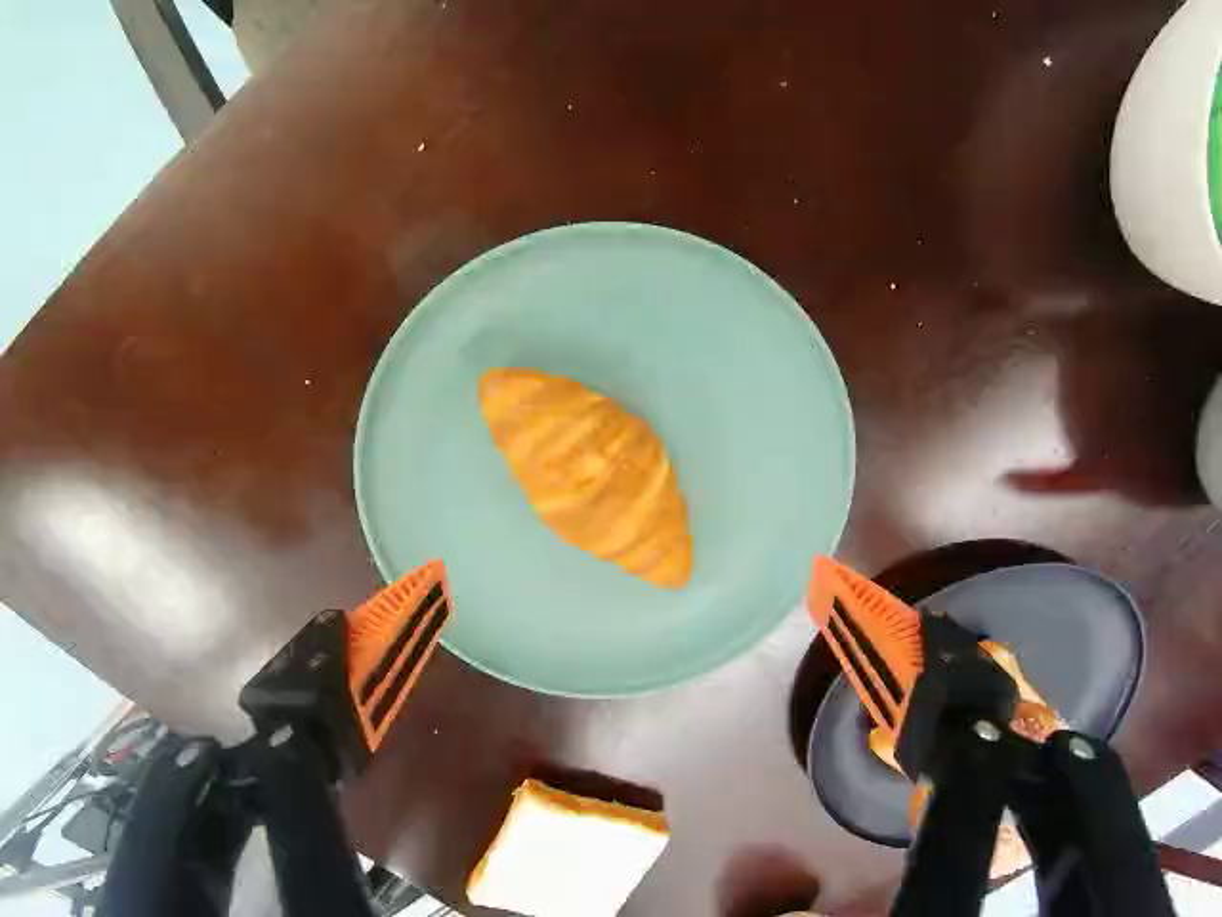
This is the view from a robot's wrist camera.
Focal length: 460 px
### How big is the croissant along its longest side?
12.6 centimeters

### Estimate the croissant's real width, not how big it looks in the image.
6.7 centimeters

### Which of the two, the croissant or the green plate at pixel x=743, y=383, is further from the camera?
the green plate

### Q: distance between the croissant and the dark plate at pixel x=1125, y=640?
40.8 centimeters

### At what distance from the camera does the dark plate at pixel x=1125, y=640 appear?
31.5 centimeters

